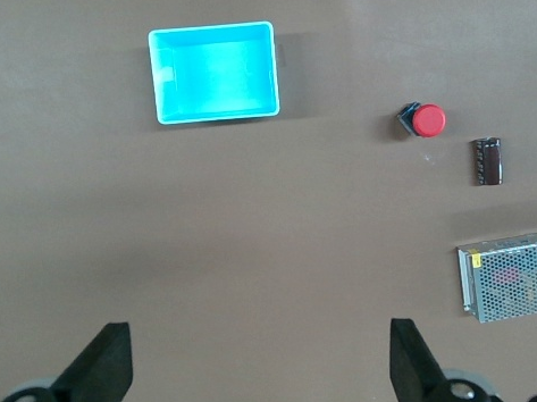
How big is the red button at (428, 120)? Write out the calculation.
True span ≈ 3.9 cm
Edges: (412, 120), (445, 120)
Span in the image = 445 − 412 = 33 px
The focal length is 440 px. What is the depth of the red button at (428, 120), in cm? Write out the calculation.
Distance from the camera = focal length × true span ÷ span in the image = 440 × 3.9 ÷ 33 = 52.0 cm
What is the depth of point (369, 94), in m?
0.585
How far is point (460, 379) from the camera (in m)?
0.110
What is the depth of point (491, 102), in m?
0.588
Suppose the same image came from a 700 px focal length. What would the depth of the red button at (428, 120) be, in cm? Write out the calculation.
Distance from the camera = focal length × true span ÷ span in the image = 700 × 3.9 ÷ 33 = 82.7 cm
